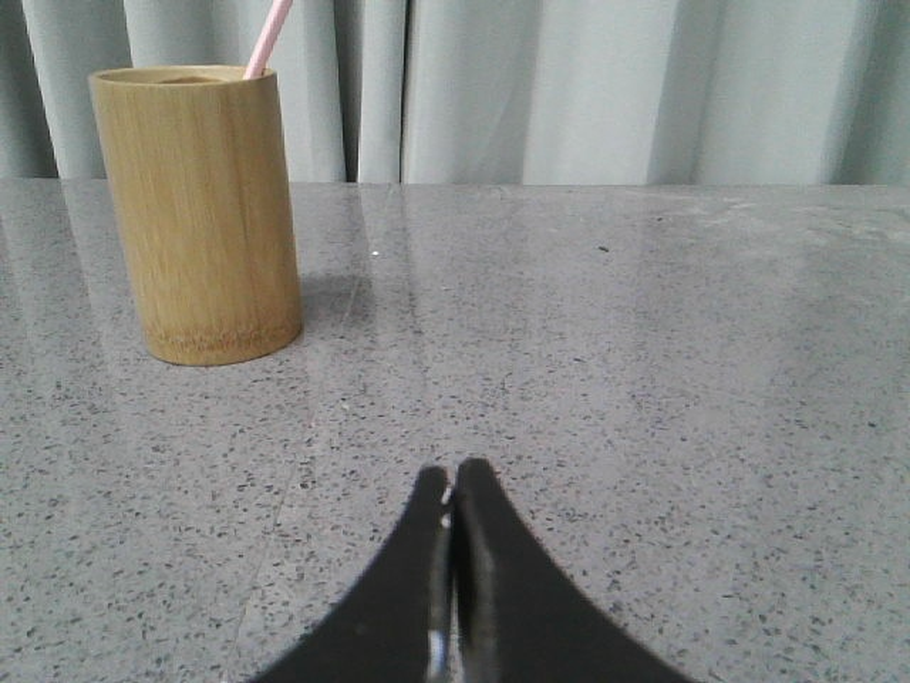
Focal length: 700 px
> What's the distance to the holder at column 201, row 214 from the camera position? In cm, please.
It's roughly 30.1 cm from the lens.
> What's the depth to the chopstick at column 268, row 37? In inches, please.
About 13.1 in.
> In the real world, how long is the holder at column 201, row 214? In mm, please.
About 143 mm.
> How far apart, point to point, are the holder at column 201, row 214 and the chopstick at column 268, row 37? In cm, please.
Around 9.6 cm, point to point.
